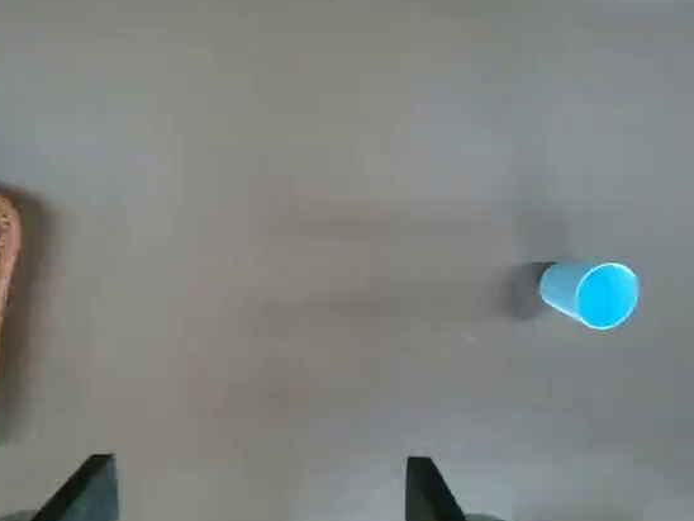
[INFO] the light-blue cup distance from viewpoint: 56.4 centimeters.
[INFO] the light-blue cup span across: 7.3 centimeters.
